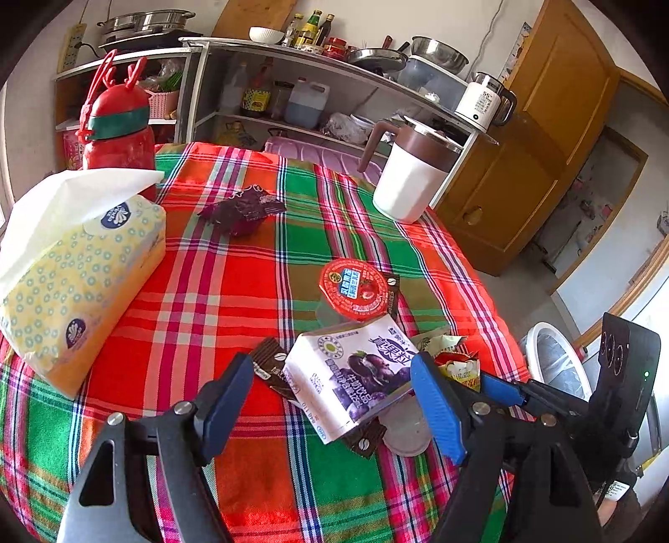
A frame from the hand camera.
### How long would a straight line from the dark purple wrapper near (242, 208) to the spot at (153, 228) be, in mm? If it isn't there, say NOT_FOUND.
72 mm

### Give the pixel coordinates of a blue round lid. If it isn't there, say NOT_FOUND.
NOT_FOUND

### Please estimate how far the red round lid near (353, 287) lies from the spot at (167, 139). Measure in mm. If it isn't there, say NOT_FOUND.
1019 mm

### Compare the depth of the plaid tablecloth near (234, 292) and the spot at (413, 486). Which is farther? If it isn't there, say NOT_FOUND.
the plaid tablecloth near (234, 292)

